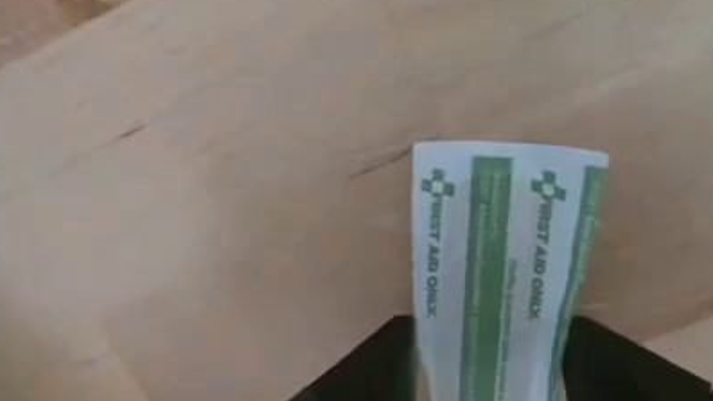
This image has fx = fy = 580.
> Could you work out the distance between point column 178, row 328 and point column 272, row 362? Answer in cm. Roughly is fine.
Approximately 2 cm.
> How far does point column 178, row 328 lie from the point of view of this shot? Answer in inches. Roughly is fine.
Roughly 5 in from the viewpoint.
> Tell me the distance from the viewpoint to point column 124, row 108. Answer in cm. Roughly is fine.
Around 11 cm.
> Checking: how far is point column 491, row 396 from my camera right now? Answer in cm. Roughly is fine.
About 11 cm.
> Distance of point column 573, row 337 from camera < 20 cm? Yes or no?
Yes
